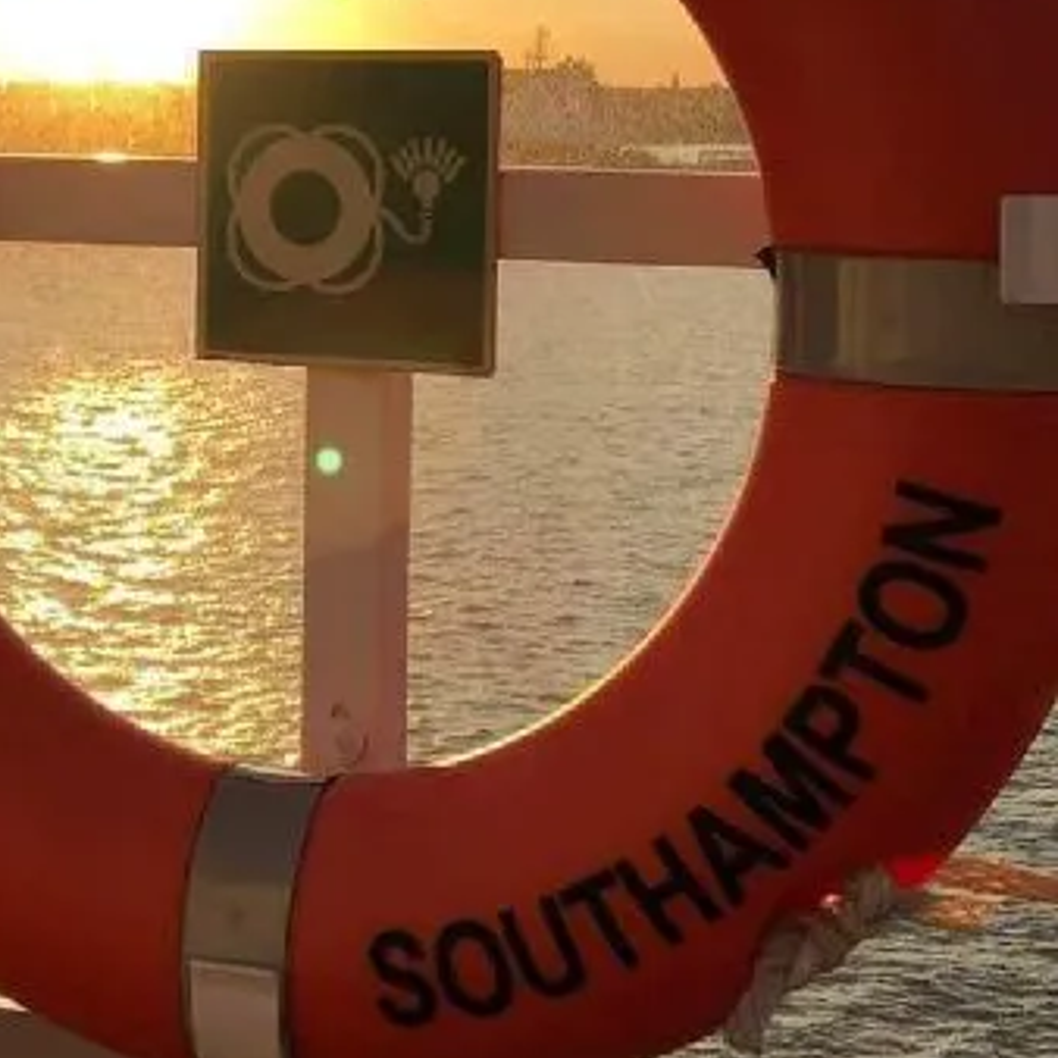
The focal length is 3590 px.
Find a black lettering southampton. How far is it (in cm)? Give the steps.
Pixel: (746, 799)
Opposite edges: (370, 950), (962, 630)
Apparent size = √((962 − 370)² + (950 − 630)²) = 673 px
Actual size ≈ 30.6 cm
Distance from the camera = focal length × actual size / apparent size = 3590 × 30.6 / 673 = 163.2 cm
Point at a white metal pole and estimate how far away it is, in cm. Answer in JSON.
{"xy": [352, 737], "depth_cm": 176.5}
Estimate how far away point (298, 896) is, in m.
1.68
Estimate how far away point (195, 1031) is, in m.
1.69
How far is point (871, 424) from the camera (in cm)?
163.4
